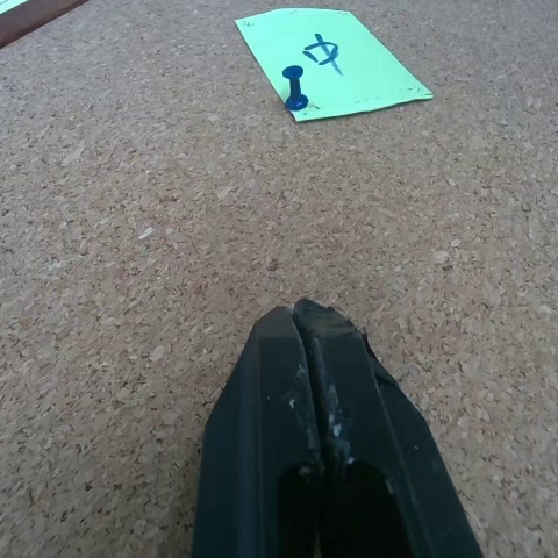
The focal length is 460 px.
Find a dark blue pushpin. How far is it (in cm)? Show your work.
Position in the image: (295, 91)
Edge pixels: (294, 65), (297, 109)
Apparent size = √((297 − 294)² + (109 − 65)²) = 44 px
Actual size ≈ 1.4 cm
Distance = focal length × actual size ÷ apparent size = 460 × 1.4 ÷ 44 = 14.6 cm
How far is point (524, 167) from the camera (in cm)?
14.0
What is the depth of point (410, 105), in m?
0.159
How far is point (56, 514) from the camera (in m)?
0.083
